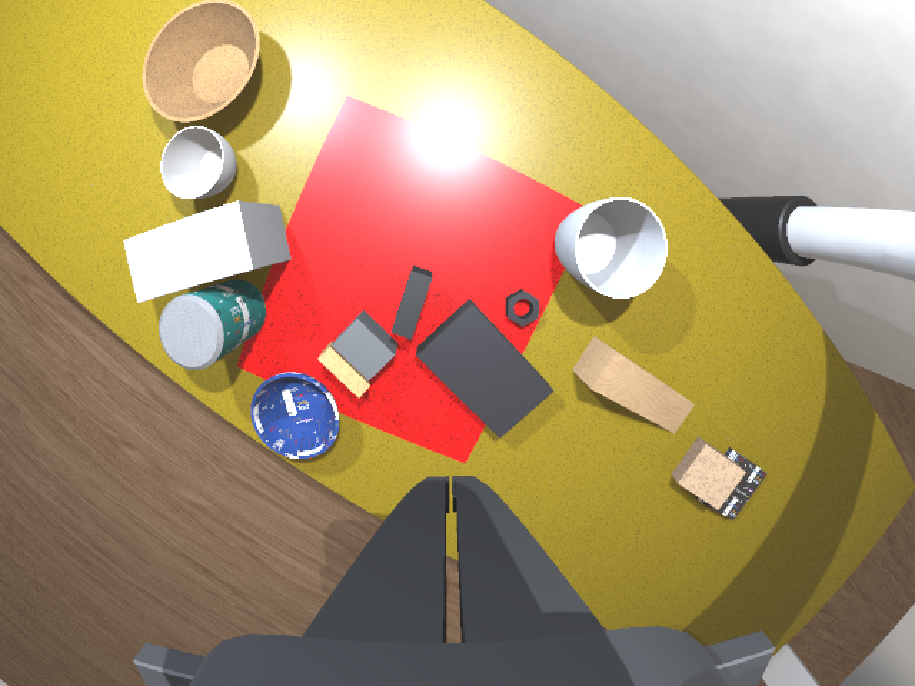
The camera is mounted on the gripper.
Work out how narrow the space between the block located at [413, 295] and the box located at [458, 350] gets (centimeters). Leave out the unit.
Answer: 2
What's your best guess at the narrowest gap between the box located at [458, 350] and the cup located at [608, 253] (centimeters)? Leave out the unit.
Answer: 9
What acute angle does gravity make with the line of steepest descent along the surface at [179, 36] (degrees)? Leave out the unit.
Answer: 26
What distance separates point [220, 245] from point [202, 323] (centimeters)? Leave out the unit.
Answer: 7
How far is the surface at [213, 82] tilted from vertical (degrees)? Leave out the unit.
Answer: 90
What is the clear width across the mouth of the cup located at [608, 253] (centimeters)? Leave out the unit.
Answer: 8
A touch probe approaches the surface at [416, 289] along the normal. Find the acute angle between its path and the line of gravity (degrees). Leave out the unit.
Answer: 0
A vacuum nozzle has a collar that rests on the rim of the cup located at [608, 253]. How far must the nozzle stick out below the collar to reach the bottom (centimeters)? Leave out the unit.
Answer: 10
